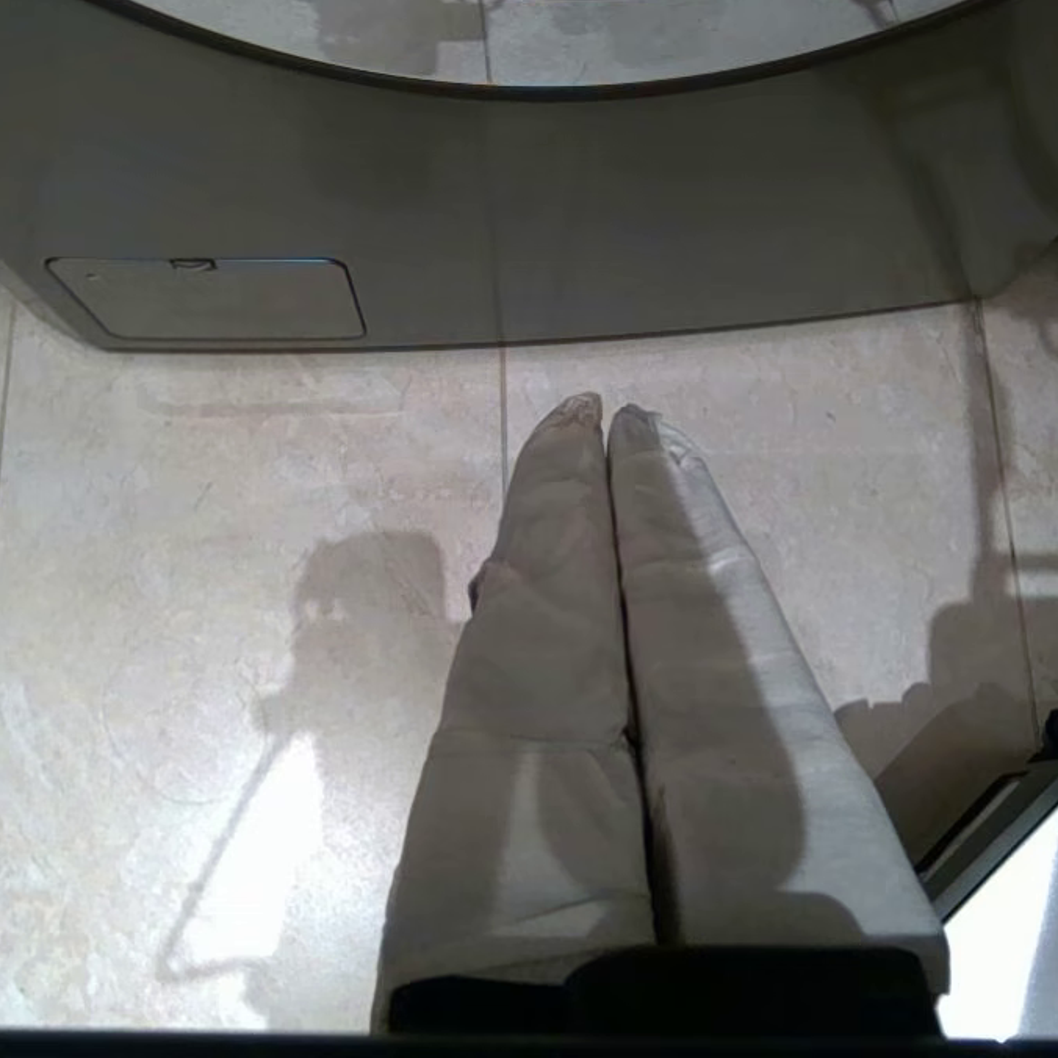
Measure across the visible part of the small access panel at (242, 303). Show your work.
Real size ≈ 16.4 cm
Endpoints: (77, 302), (358, 304)
Apparent size = √((358 − 77)² + (304 − 302)²) = 281 px
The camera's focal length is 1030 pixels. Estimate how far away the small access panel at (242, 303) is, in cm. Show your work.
Depth = focal length × real size / apparent size = 1030 × 16.4 / 281 = 60.1 cm
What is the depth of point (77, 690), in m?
0.646
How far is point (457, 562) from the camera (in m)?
0.672
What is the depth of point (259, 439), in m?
0.685
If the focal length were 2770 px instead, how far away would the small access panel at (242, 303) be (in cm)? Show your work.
Depth = focal length × real size / apparent size = 2770 × 16.4 / 281 = 161.7 cm
